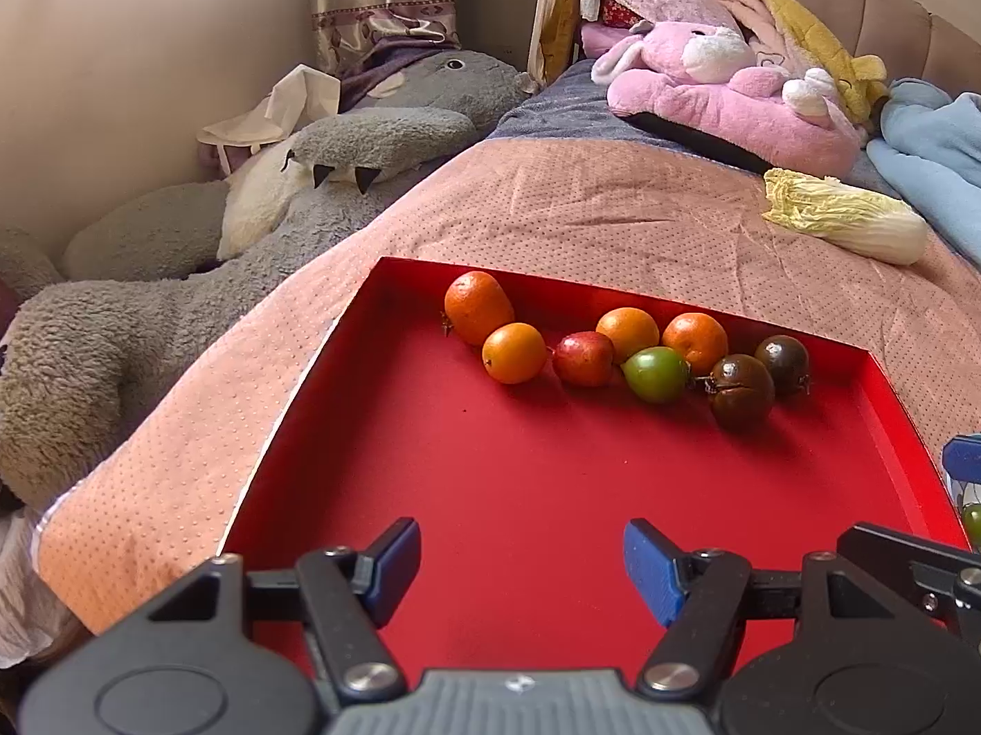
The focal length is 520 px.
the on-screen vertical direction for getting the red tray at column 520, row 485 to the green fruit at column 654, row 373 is up
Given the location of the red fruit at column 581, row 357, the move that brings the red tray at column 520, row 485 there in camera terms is 3.1 cm to the right, 5.9 cm up and 3.3 cm forward.
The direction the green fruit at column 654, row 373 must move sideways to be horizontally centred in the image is left.
